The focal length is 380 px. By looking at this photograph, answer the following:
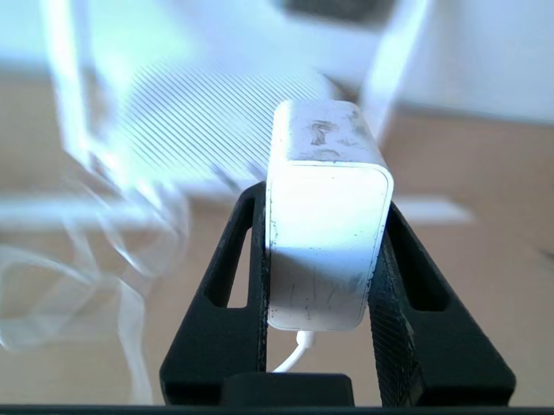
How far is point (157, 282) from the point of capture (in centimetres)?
30.0

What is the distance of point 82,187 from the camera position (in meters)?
0.31

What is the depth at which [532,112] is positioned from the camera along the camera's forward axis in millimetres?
517

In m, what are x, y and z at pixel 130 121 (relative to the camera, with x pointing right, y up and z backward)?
(-0.123, 0.072, -0.316)

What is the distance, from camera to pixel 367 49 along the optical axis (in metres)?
0.38

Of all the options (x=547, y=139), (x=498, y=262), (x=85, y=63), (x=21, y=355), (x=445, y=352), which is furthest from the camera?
(x=547, y=139)

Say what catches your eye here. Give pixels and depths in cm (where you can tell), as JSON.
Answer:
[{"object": "router", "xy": [200, 120]}, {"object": "adapter", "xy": [326, 231], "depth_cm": 9.5}]

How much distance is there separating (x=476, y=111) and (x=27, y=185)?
20.07 inches

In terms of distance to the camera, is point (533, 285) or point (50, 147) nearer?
point (50, 147)

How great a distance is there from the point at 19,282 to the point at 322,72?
1.084 feet

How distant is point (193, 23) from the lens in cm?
31.1

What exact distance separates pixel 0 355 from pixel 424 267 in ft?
0.96

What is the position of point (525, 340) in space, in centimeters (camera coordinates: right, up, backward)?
(25.5, -13.7, -37.5)

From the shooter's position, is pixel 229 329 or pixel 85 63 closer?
pixel 229 329

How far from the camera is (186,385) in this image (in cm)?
6.4

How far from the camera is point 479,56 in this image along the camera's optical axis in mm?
420

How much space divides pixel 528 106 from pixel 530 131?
35mm

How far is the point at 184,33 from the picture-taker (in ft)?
1.05
